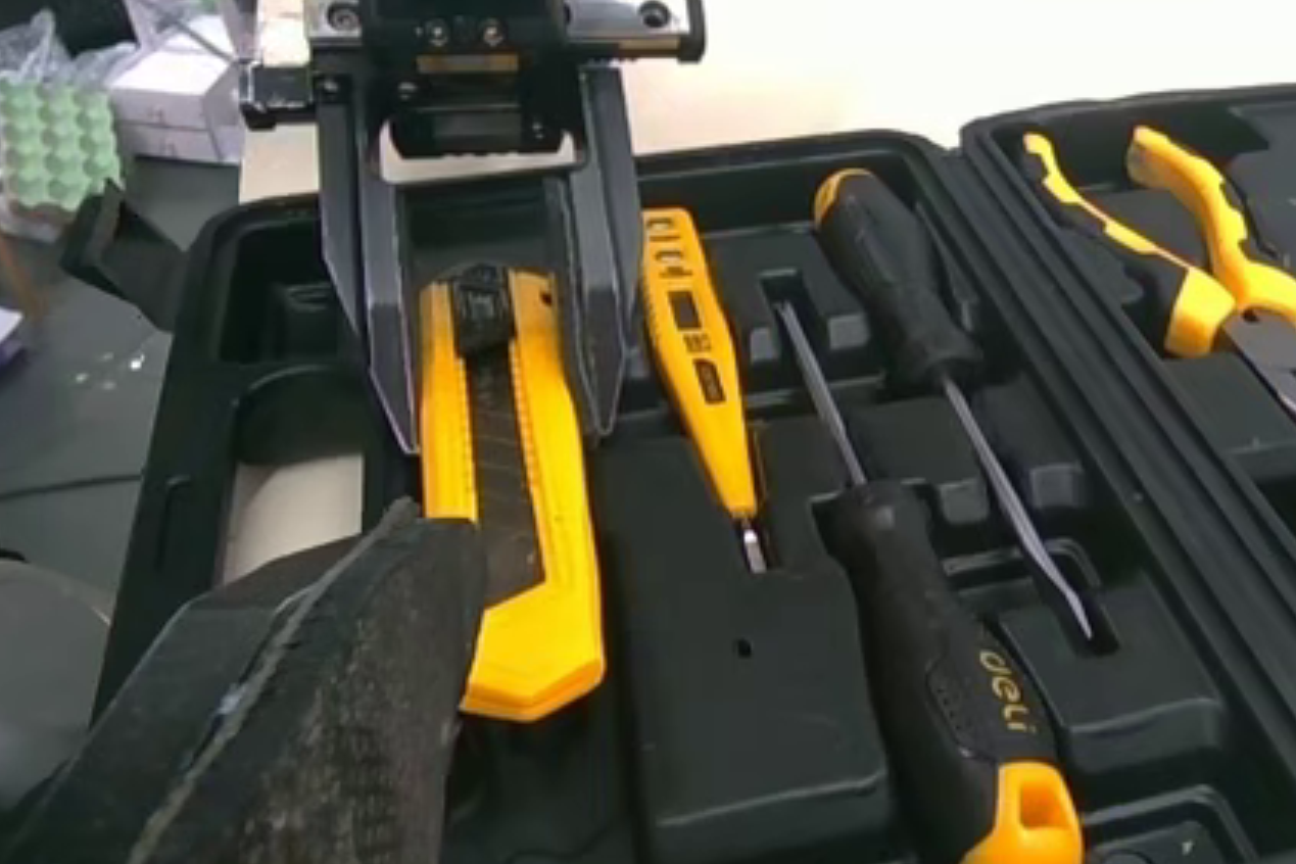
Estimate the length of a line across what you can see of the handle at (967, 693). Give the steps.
True size ≈ 2.5 cm
Edges: (884, 719), (1027, 675)
Size in pixels = √((1027 - 884)² + (719 - 675)²) = 150 px
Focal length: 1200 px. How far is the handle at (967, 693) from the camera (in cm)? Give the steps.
Depth = focal length × true size / size in pixels = 1200 × 2.5 / 150 = 20.0 cm
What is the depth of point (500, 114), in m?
0.24
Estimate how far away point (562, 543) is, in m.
0.20
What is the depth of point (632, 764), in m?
0.19
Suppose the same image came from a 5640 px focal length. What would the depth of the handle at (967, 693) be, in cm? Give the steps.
Depth = focal length × true size / size in pixels = 5640 × 2.5 / 150 = 94.0 cm
